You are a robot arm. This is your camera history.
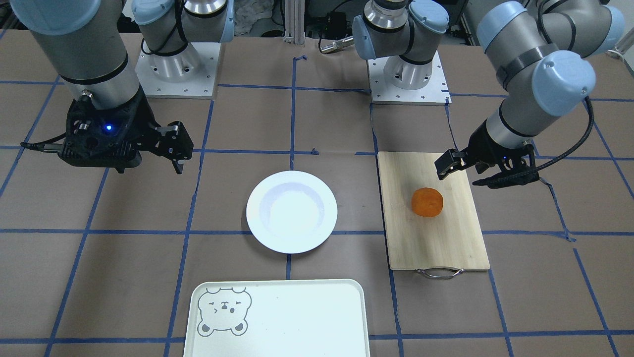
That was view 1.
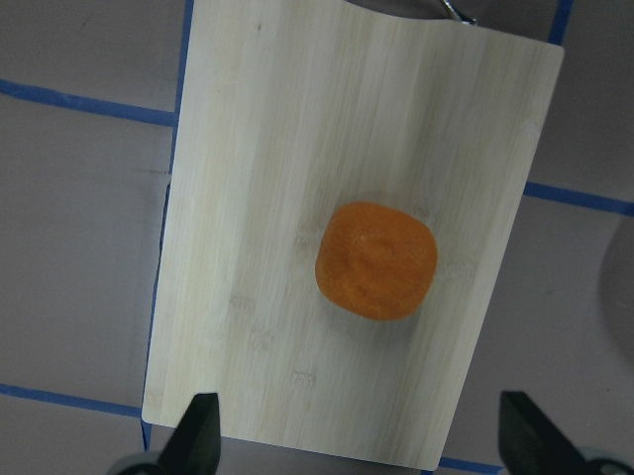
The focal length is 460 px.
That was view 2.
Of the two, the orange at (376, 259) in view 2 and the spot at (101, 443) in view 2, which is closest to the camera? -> I'd say the orange at (376, 259) in view 2.
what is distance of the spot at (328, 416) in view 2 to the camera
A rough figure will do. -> I'd say 364 mm.
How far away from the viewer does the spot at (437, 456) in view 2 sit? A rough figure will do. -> About 377 mm.
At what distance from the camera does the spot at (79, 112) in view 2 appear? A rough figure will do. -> Depth: 314 mm.
